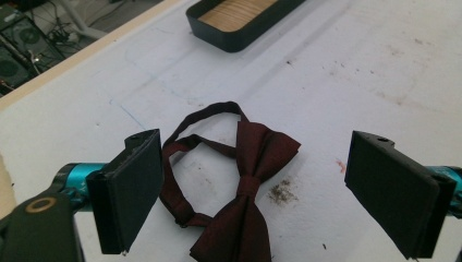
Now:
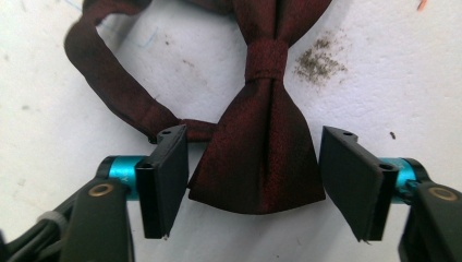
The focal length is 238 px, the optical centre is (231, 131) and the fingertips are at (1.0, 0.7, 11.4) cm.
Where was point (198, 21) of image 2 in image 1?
[219, 159]
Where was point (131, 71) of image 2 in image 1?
[177, 180]
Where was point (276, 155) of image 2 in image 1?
[245, 241]
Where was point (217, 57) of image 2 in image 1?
[225, 180]
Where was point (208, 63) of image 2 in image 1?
[219, 183]
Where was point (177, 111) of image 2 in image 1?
[195, 208]
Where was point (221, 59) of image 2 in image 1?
[227, 182]
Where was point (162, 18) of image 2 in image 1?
[200, 154]
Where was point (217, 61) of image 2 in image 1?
[225, 183]
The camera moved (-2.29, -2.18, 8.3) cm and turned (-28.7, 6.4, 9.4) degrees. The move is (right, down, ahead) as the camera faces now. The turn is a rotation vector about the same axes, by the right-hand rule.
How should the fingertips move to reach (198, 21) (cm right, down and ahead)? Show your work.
In image 1: (219, 159)
Lens distortion: small, but the shift is too small to rely on once the turn is undone
Estimated depth ≈ 12.2 cm
Right of the camera = (x - centre x) * depth / focal length = (198 - 231) * 12.2 / 238 = -1.7 cm
Down from the camera = (y - centre y) * depth / focal length = (21 - 131) * 12.2 / 238 = -5.6 cm
From the fingertips = (right, down, depth) - fingertips = (-1.7, -5.6, 12.2) - (1.0, 0.7, 11.4) = (-2.7, -6.3, 0.8) cm
Would closing now pinch that exact spot? no
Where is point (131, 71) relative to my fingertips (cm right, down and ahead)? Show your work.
In image 1: (177, 180)
Lens distortion: small, but the shift is too small to rely on once the turn is undone
Estimated depth ≈ 12.5 cm
Right of the camera = (x - centre x) * depth / focal length = (131 - 231) * 12.5 / 238 = -5.3 cm
Down from the camera = (y - centre y) * depth / focal length = (71 - 131) * 12.5 / 238 = -3.2 cm
From the fingertips = (right, down, depth) - fingertips = (-5.3, -3.2, 12.5) - (1.0, 0.7, 11.4) = (-6.3, -3.9, 1.1) cm
Would closing now pinch that exact spot? no
